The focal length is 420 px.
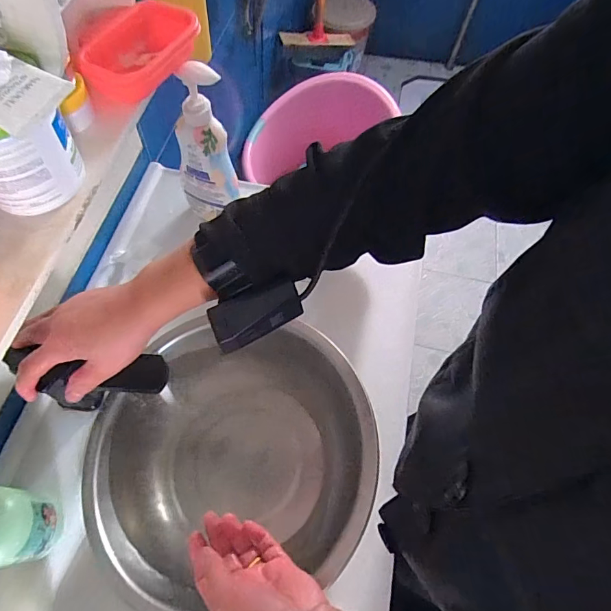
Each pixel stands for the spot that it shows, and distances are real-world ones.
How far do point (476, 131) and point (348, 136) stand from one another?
143.5 centimetres

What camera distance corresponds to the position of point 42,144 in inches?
12.34

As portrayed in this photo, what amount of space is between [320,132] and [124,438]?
1.310 metres

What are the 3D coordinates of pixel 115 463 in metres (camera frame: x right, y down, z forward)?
(-0.239, 0.198, 0.503)

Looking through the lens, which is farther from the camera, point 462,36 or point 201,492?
point 462,36

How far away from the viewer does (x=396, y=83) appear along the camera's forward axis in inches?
82.93

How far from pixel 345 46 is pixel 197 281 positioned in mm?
1503

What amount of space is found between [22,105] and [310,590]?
40.7 centimetres

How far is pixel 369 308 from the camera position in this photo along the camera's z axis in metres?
0.653

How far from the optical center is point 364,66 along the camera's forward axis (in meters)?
1.953

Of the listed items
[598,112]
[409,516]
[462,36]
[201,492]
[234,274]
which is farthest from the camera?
[462,36]

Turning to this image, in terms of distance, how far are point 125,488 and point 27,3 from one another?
0.494 m

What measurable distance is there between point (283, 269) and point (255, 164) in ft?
4.151

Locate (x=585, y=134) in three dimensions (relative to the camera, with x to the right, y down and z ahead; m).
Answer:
(0.147, -0.092, 0.250)

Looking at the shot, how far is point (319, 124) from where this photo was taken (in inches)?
58.86

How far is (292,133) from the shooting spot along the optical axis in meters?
1.468

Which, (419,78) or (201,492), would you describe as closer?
(201,492)

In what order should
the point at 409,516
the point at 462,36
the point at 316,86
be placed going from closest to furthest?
the point at 409,516
the point at 316,86
the point at 462,36

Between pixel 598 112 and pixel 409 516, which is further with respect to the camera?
pixel 409 516

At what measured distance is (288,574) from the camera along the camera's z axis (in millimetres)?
339

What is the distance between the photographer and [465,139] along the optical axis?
258 mm

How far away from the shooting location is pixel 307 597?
312 millimetres

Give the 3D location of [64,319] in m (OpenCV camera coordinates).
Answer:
(-0.198, 0.012, 0.323)
